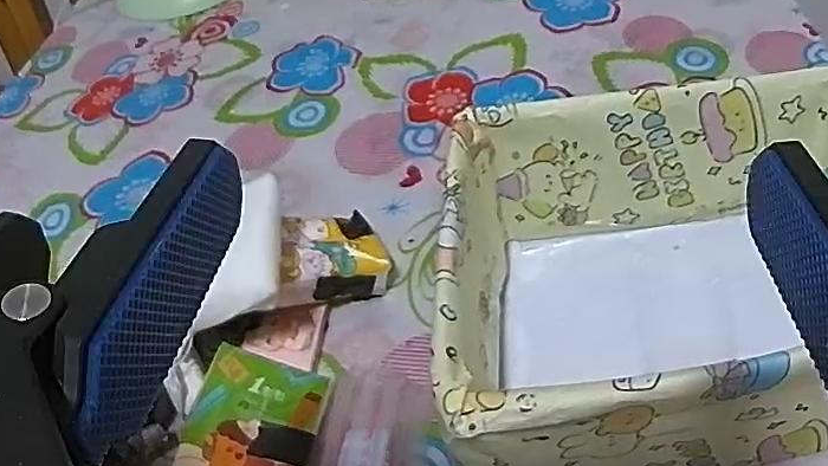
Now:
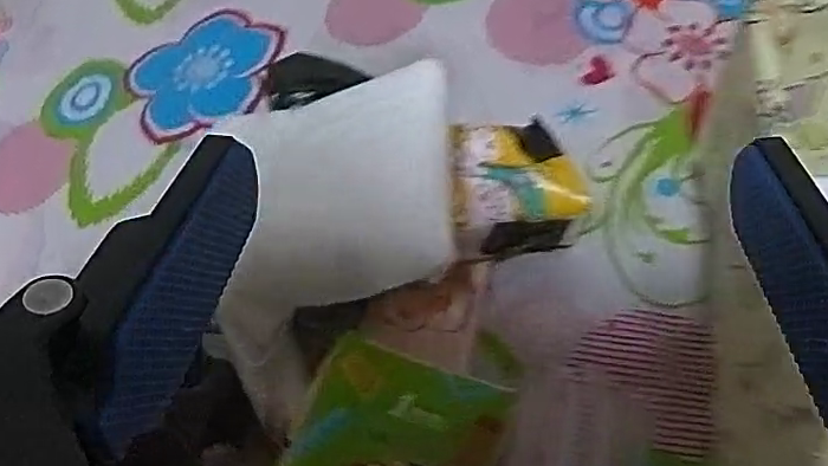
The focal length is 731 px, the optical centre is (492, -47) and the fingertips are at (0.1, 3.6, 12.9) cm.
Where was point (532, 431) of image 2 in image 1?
[343, 404]
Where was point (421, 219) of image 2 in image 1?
[252, 271]
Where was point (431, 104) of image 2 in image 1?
[264, 202]
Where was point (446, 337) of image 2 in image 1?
[296, 353]
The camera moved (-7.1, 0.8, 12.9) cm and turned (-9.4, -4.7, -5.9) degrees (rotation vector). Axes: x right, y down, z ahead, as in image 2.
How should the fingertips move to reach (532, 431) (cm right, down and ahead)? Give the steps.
In image 1: (343, 404)
Lens distortion: too large to triangulate
Estimated depth ~ 17.7 cm
Right of the camera ~ 1.2 cm
Down from the camera ~ 13.7 cm
Offset = (right, down, depth) - fingertips = (1.2, 13.7, 17.7) - (0.1, 3.6, 12.9) = (1.1, 10.1, 4.8) cm
If I closed now, would that point be between the fingertips? no
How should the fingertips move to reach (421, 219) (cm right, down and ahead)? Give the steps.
In image 1: (252, 271)
Lens distortion: too large to triangulate
Estimated depth ~ 18.8 cm
Right of the camera ~ -1.9 cm
Down from the camera ~ 7.2 cm
Offset = (right, down, depth) - fingertips = (-1.9, 7.2, 18.8) - (0.1, 3.6, 12.9) = (-2.0, 3.6, 5.9) cm
If I closed now, would that point be between the fingertips? no
